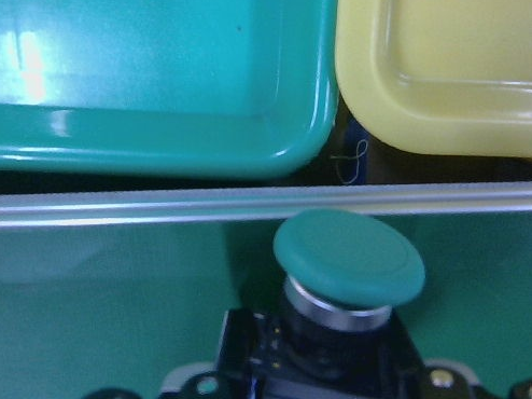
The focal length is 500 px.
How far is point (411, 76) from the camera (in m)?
0.204
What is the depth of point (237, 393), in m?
0.116
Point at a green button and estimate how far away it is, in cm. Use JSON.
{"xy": [348, 257], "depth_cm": 12.6}
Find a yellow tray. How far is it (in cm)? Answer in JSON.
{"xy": [475, 49], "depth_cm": 20.3}
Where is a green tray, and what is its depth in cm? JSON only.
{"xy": [147, 36], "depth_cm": 20.0}
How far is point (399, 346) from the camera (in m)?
0.130
